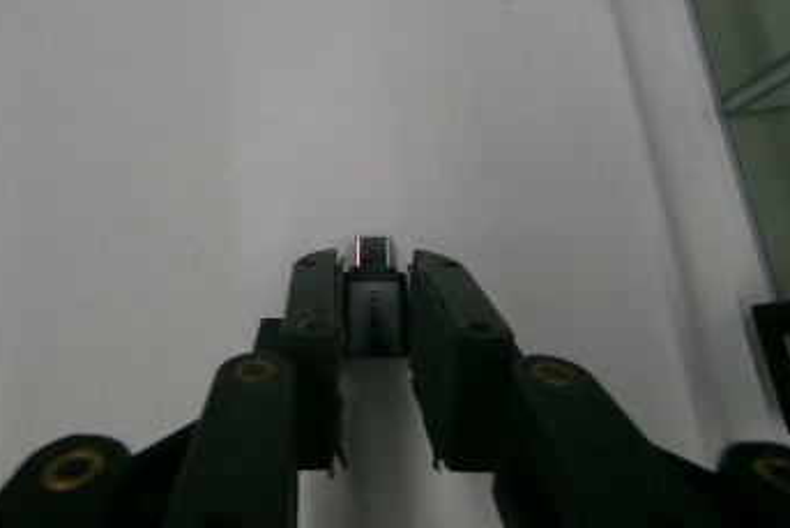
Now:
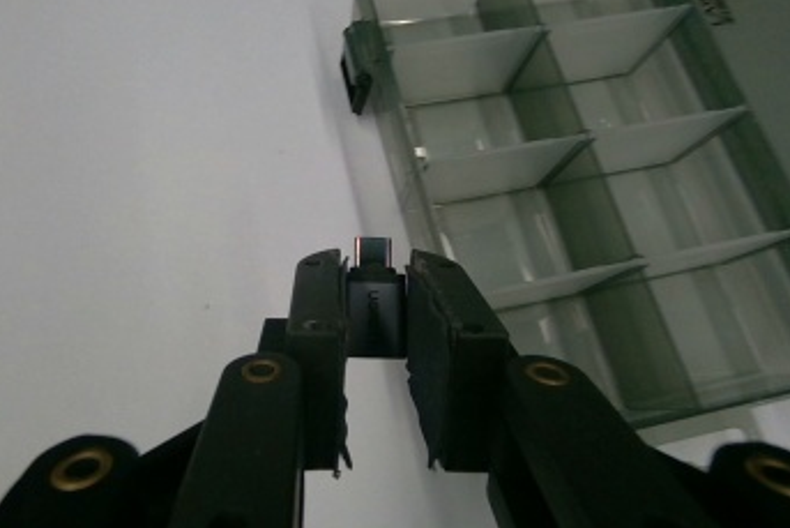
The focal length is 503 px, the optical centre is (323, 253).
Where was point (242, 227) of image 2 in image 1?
[441, 127]
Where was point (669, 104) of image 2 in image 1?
out of view
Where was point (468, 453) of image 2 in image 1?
on the gripper
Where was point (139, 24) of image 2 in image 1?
out of view
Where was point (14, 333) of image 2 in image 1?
[62, 283]
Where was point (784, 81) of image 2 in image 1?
out of view
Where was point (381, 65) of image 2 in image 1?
out of view
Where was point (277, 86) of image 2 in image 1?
out of view
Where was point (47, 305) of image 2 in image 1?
[114, 241]
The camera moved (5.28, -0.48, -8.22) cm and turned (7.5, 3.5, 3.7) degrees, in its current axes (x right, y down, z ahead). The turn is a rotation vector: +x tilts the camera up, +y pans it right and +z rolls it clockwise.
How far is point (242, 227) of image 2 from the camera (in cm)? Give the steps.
Match in image 1: (441, 127)
Lens distortion: small
Corrected for the turn = (441, 127) rotated by (-7.5, -3.5, -3.7) degrees = (401, 190)
Shift in x = 401 − 242 = 159 px
Pixels from centre = 401 − 323 = 78 px
Depth = (focal length × move right − pixels from centre × move ahead) ÷ shift = (503 × 5.28 − 78 × (-8.22)) ÷ 159 = (2655.84 − (-641.16)) ÷ 159 = 3297 ÷ 159 = 20.7 cm
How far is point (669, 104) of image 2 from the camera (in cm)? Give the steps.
Match in image 1: out of view, so can't triangulate
Depth by eye ≈ 23.0 cm
